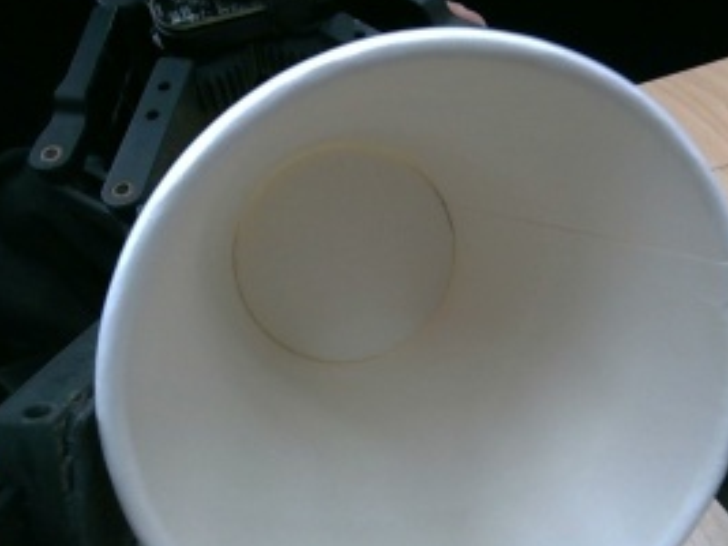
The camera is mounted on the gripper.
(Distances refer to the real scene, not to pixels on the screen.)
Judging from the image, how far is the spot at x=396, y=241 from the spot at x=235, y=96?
78 mm
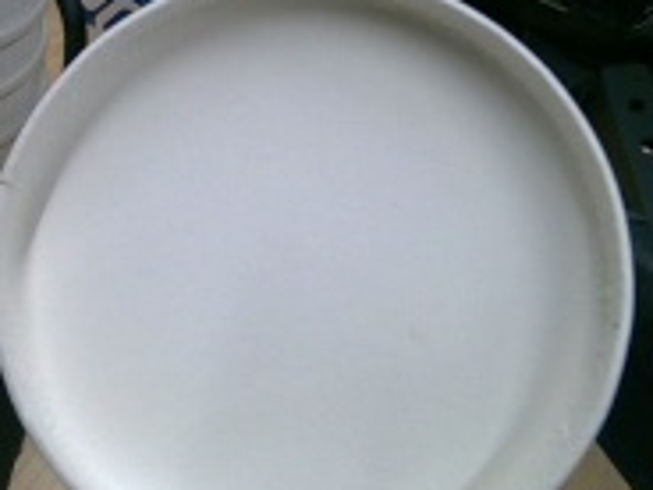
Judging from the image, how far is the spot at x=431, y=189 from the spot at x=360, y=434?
24 mm
